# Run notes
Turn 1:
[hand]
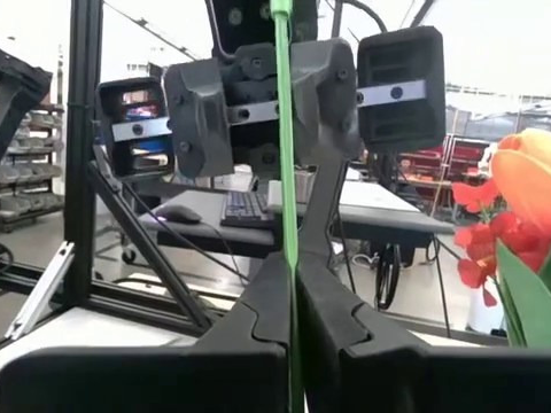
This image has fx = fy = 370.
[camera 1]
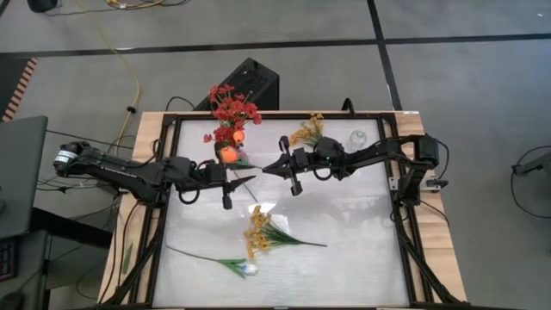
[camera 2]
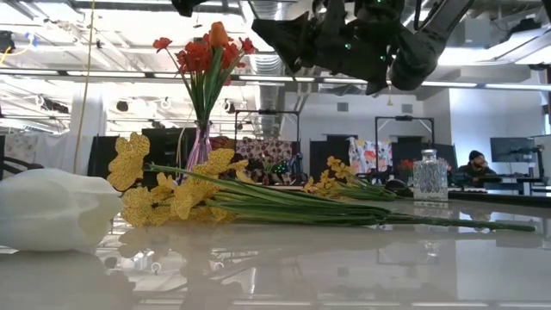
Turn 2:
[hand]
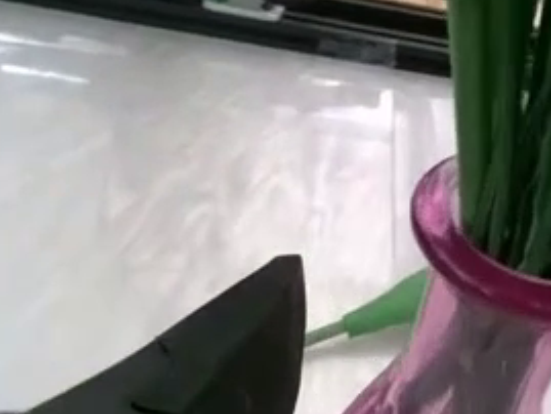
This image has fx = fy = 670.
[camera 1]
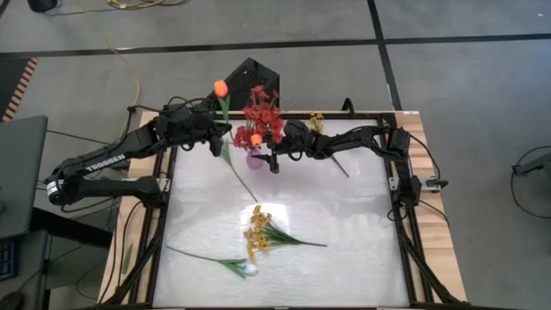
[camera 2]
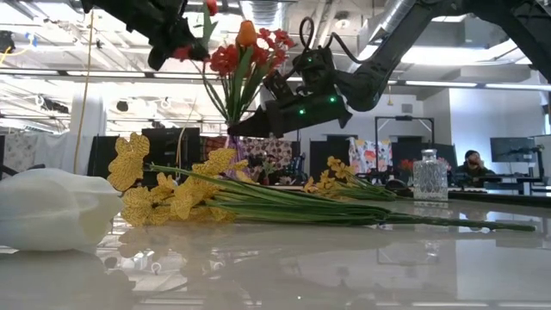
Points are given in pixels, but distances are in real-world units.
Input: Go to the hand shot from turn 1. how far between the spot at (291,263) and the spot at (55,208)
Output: It comes to 4081 mm.
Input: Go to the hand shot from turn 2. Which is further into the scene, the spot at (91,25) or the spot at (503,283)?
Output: The spot at (91,25).
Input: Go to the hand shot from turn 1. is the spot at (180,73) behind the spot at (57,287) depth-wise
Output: Nope
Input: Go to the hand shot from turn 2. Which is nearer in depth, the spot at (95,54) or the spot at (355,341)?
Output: The spot at (355,341), by the look of it.
